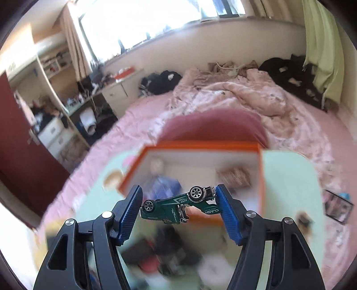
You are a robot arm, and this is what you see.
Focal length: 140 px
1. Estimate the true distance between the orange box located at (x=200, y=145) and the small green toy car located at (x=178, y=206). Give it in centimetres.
The distance is about 16.0cm.
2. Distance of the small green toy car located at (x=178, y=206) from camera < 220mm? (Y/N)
Y
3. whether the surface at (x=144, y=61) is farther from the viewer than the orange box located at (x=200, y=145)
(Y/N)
Y
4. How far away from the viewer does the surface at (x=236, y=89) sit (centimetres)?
51.2cm from the camera.
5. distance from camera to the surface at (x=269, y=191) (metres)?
0.206m.
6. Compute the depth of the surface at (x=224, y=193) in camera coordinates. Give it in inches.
Roughly 3.6in from the viewpoint.
